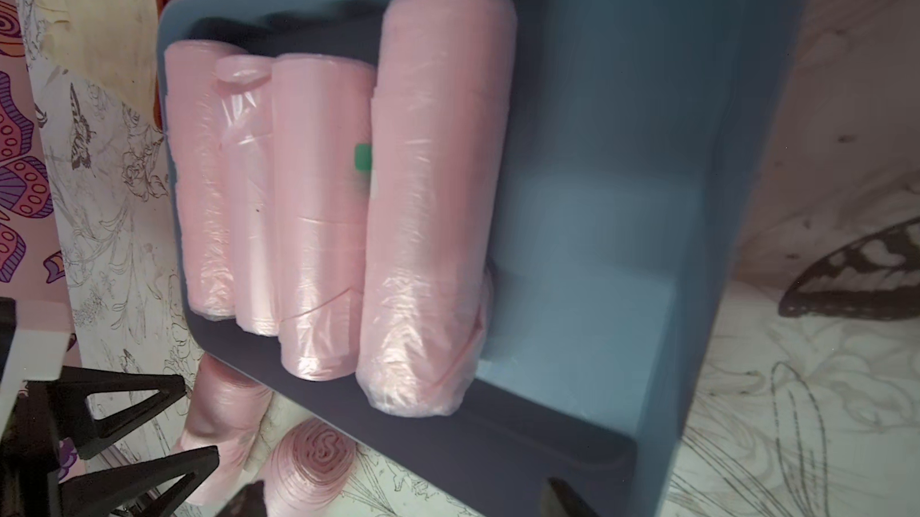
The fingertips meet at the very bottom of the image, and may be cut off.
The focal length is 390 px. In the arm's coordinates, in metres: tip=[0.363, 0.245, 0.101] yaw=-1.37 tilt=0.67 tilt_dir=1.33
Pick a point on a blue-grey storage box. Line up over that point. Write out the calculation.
Blue-grey storage box: at (658, 35)
Spot straight below the gripper: (526, 378)
Gap right in the image: about 0.036 m
Gap up in the image: about 0.116 m
Image right, in the arm's axes = (cos(yaw), sin(yaw)) = (cos(-1.37), sin(-1.37)) = (0.199, -0.980)
Image up, in the arm's axes = (-sin(yaw), cos(yaw)) = (0.980, 0.199)
Move = gap right * image right + gap up * image up = 0.036 * (0.199, -0.980) + 0.116 * (0.980, 0.199) = (0.121, -0.012) m
New position = tip + move = (0.363, 0.245) + (0.121, -0.012) = (0.484, 0.233) m
Length of the move = sqrt(0.121^2 + (-0.012)^2) = 0.122 m
Lined up already (within 0.02 m)? 0.122 >= 0.02, so no
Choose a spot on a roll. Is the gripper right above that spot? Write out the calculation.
Roll: at (323, 88)
Spot straight below the gripper: (526, 378)
Gap right in the image: about -0.069 m
Gap up in the image: about 0.108 m
Image right, in the arm's axes = (cos(yaw), sin(yaw)) = (cos(-1.37), sin(-1.37)) = (0.199, -0.980)
Image up, in the arm's axes = (-sin(yaw), cos(yaw)) = (0.980, 0.199)
Move = gap right * image right + gap up * image up = -0.069 * (0.199, -0.980) + 0.108 * (0.980, 0.199) = (0.092, 0.089) m
New position = tip + move = (0.363, 0.245) + (0.092, 0.089) = (0.455, 0.334) m
Length of the move = sqrt(0.092^2 + 0.089^2) = 0.128 m
Lined up (within 0.02 m)? 0.128 >= 0.02, so no
